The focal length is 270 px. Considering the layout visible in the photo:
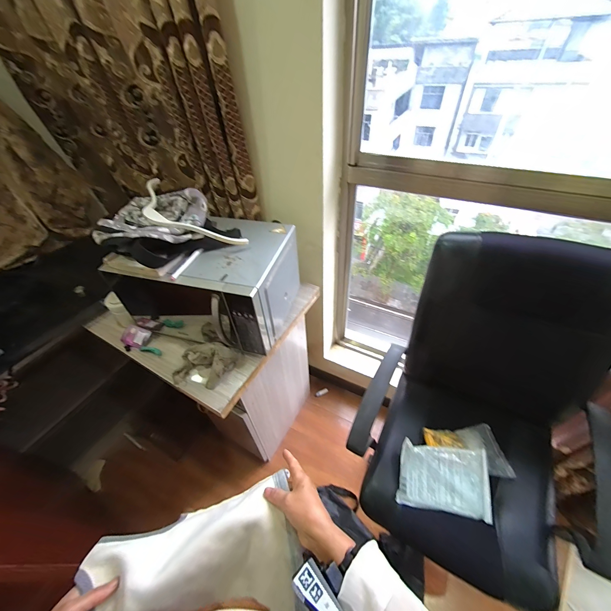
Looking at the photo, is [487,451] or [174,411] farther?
[174,411]

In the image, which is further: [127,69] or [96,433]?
[96,433]

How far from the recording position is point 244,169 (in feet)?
2.801

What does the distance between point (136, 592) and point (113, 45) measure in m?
1.230

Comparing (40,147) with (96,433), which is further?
(96,433)

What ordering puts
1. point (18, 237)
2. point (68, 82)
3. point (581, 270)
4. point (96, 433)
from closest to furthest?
point (581, 270)
point (68, 82)
point (18, 237)
point (96, 433)

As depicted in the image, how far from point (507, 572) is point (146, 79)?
1655 mm

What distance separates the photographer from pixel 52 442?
1.224 metres

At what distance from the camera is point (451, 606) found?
3.311ft

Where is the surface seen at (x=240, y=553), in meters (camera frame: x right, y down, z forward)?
(-0.096, 0.368, 0.407)

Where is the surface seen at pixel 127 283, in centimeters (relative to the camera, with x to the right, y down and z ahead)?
(-84.3, -10.6, 130.1)

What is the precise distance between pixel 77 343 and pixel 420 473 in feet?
5.995

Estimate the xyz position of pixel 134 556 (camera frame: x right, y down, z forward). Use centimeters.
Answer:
(-25.5, 37.4, 40.8)

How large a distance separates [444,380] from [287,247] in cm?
69.6

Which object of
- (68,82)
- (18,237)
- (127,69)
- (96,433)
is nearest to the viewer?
(127,69)

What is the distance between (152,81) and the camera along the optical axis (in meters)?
0.789

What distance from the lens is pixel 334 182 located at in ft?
2.943

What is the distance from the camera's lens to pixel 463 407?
93.6cm

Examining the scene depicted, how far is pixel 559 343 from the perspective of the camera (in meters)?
0.768

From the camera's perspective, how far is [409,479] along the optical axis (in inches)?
32.30

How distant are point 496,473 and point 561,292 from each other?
0.557 m

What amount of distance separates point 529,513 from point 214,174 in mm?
1376

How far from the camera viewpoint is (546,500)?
78.2 centimetres
